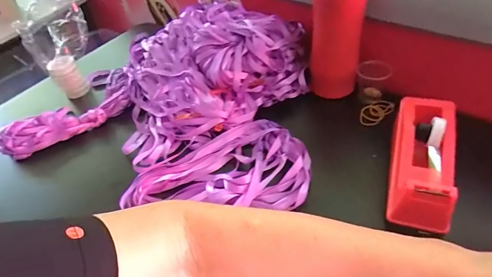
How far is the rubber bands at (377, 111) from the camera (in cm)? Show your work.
Opposite edges: (359, 118), (394, 107)
Actual size ≈ 5.6 cm
Size in the image = √((394 - 359)² + (118 - 107)²) = 37 px
Focal length ≈ 320 px
Distance = focal length · actual size / size in the image = 320 · 5.6 / 37 = 48.4 cm
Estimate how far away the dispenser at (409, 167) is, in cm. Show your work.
Opposite edges: (432, 99), (420, 230)
Actual size ≈ 14.9 cm
Size in the image = √((432 - 420)² + (230 - 99)²) = 132 px
Distance = focal length · actual size / size in the image = 320 · 14.9 / 132 = 36.1 cm
